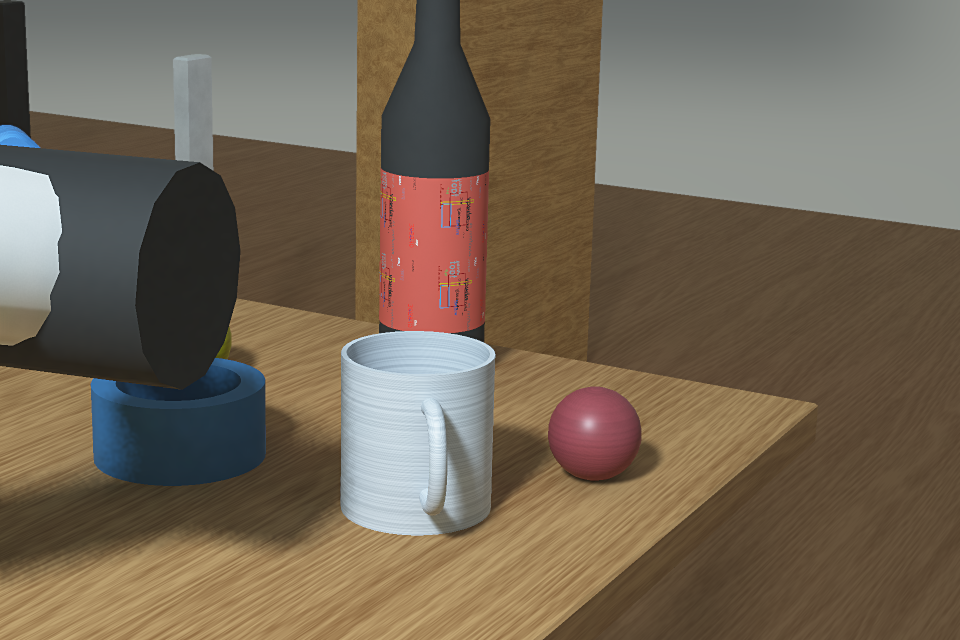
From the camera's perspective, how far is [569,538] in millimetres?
949

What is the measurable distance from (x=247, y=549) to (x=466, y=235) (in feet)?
1.102

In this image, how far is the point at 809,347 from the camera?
13.061 ft

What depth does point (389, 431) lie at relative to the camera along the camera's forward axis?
3.063 ft

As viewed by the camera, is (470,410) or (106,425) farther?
(106,425)

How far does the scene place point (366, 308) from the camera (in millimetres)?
3203

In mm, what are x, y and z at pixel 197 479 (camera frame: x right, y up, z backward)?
(-168, -95, -1012)

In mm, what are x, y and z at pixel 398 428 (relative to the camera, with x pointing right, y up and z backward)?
(-45, -59, -932)

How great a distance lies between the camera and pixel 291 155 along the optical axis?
6187 millimetres

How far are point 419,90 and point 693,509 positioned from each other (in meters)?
0.351

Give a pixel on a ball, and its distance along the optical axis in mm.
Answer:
[594,433], 1005 mm

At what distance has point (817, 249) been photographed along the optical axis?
495.5cm

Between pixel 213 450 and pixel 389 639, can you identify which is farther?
pixel 213 450

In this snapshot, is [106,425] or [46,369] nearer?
[46,369]

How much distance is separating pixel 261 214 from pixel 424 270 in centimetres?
409.6

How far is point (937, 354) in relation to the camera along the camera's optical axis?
3953 millimetres

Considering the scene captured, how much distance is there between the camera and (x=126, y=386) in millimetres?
1063

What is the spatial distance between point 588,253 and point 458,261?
248.5cm
